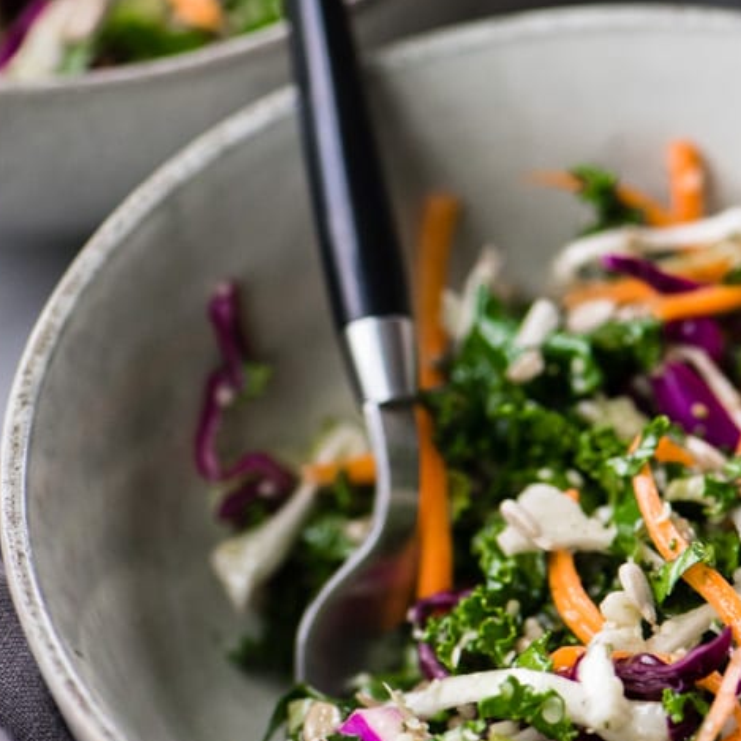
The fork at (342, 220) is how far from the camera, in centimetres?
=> Roughly 40.3 cm.
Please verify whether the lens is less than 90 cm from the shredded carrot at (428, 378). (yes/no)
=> yes
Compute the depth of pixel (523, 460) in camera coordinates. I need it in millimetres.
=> It's about 397 mm away.
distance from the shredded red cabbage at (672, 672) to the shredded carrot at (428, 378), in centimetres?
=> I get 8.8 cm.
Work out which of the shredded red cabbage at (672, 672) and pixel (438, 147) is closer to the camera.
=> The shredded red cabbage at (672, 672).
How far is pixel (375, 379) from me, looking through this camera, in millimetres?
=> It's roughly 400 mm from the lens.
